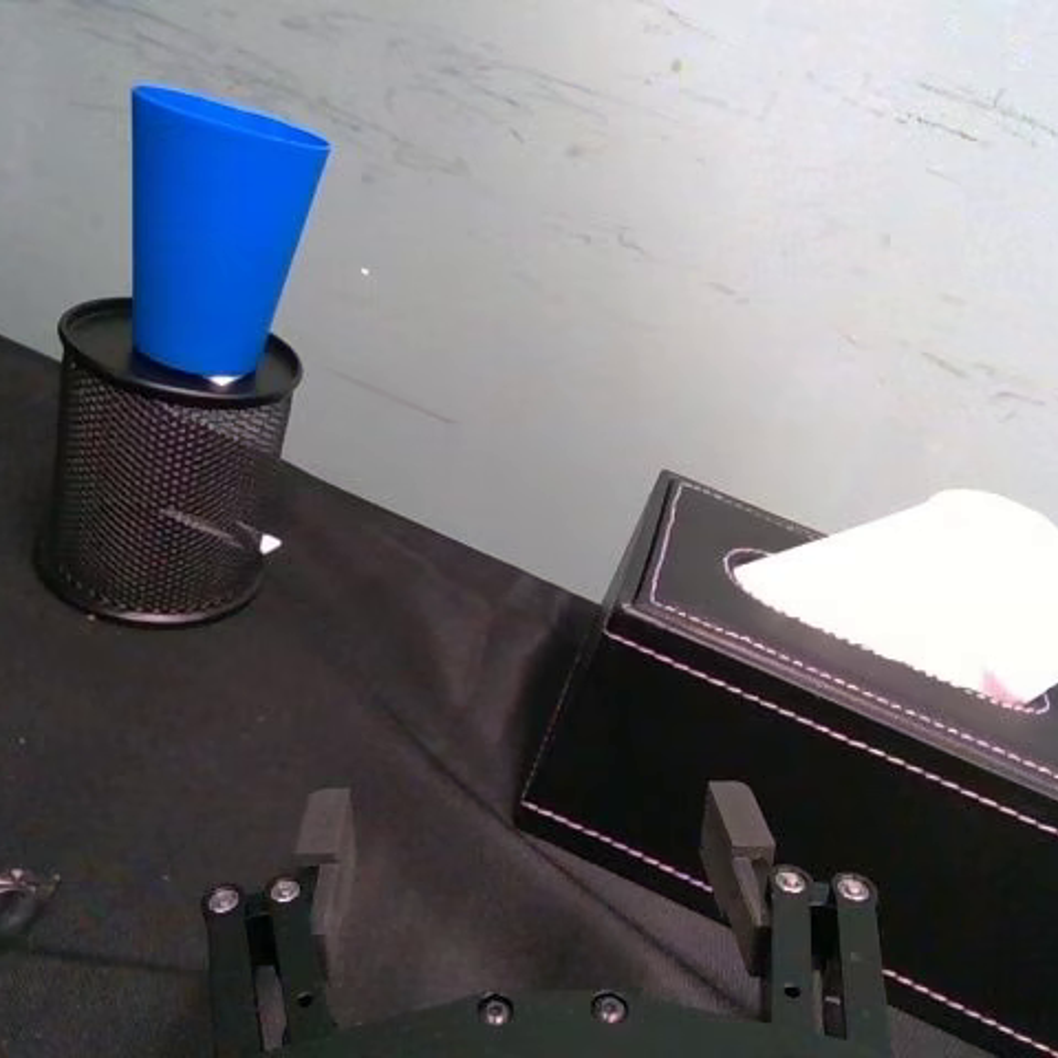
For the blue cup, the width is 5 cm.
